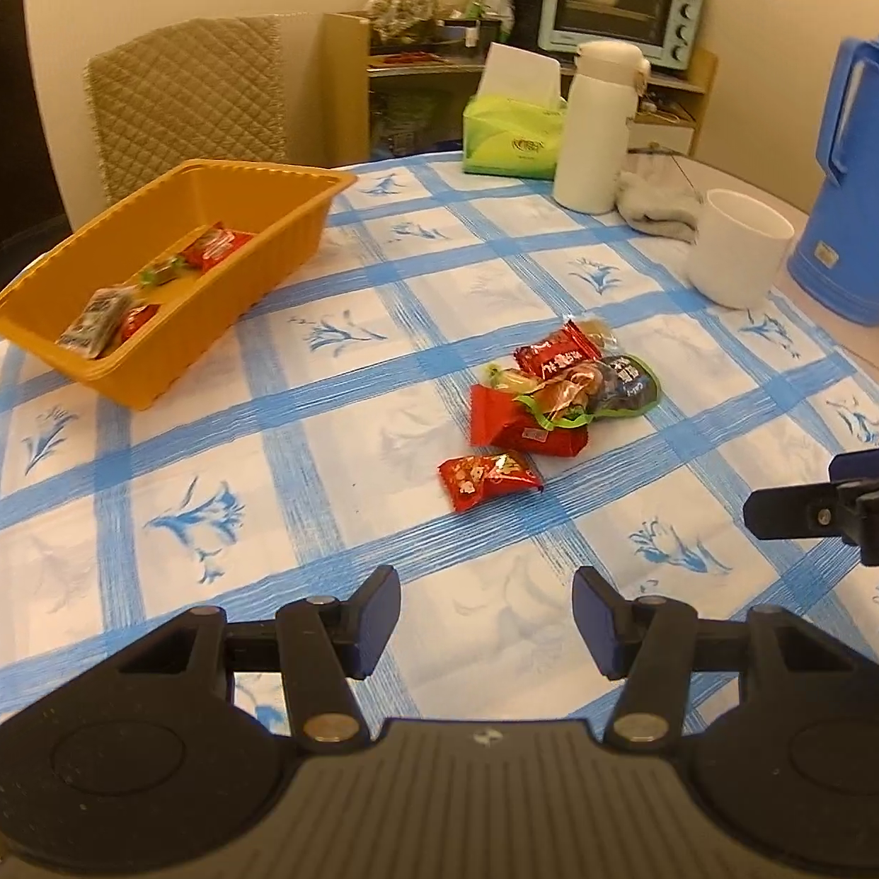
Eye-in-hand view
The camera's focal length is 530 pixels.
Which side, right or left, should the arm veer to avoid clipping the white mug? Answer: Left.
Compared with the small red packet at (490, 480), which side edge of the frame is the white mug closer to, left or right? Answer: Right.
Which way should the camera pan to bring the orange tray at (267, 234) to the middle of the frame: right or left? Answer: Left.
